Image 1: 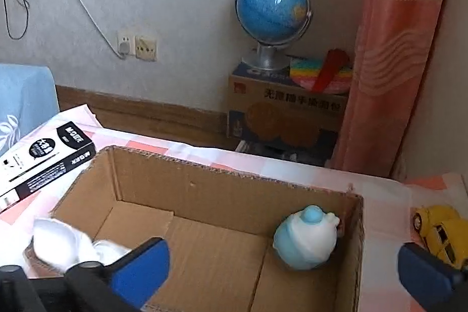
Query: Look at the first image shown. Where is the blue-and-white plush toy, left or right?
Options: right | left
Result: right
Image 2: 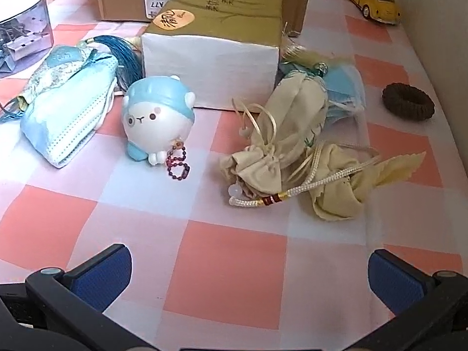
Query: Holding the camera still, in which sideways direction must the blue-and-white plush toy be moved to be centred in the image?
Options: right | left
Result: right
